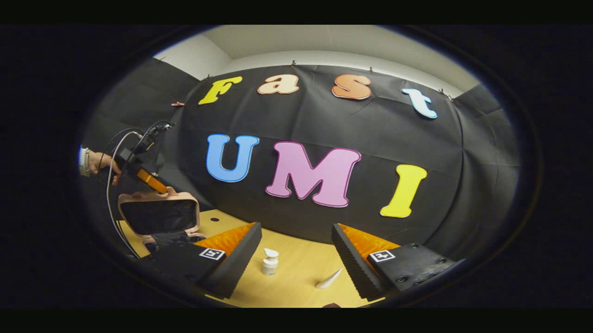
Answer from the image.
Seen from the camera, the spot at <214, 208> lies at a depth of 79.8 cm.
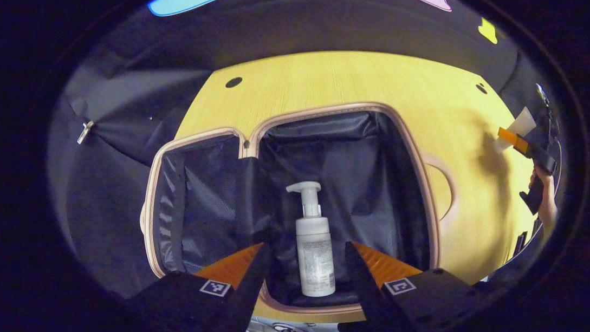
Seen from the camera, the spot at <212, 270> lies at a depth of 8.7 cm.
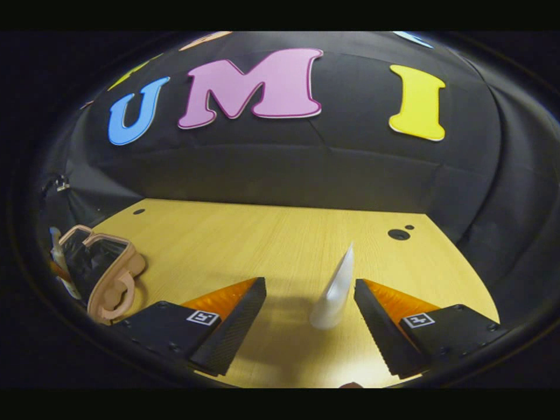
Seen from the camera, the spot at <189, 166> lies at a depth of 50.5 cm.
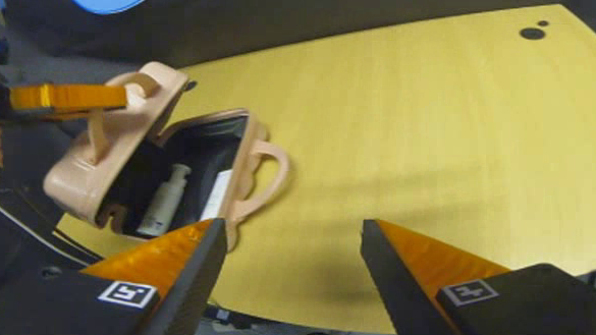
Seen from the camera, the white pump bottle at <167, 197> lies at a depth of 49.2 cm.
